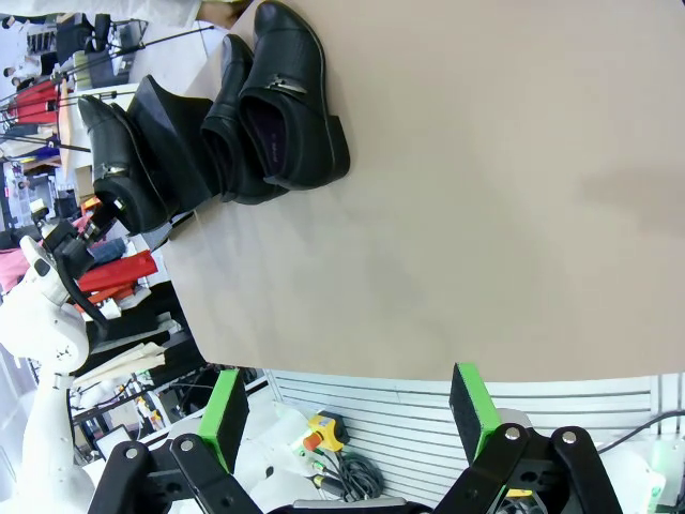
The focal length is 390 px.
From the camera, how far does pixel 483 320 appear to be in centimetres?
39.8

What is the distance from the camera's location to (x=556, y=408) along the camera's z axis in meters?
0.498

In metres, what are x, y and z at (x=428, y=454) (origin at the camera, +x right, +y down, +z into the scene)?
(0.179, 0.393, 0.729)

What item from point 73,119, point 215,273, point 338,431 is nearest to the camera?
point 215,273

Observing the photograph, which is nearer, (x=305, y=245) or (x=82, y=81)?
(x=305, y=245)

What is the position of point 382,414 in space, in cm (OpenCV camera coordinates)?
(8.7, 32.3, 79.3)

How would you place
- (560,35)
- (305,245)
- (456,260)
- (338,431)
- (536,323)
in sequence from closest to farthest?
(560,35) → (536,323) → (456,260) → (305,245) → (338,431)

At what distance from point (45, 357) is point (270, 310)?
418mm

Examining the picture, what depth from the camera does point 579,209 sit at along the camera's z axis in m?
0.292

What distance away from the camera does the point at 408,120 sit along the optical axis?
387 millimetres

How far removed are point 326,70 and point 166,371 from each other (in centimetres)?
282.1

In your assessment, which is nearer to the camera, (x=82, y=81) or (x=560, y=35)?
(x=560, y=35)

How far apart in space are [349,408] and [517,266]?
63.6 centimetres

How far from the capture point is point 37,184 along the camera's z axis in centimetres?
369.0

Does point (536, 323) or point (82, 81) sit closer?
point (536, 323)

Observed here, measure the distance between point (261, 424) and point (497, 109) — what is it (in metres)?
1.029

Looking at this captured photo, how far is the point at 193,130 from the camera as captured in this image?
0.595 m

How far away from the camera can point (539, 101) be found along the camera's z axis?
0.286 meters

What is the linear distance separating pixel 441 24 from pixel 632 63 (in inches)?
7.30

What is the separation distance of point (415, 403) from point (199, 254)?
1.869 ft

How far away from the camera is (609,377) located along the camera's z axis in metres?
0.306

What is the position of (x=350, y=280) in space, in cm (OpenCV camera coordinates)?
(1.1, 2.1, 52.5)

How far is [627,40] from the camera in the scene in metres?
0.211
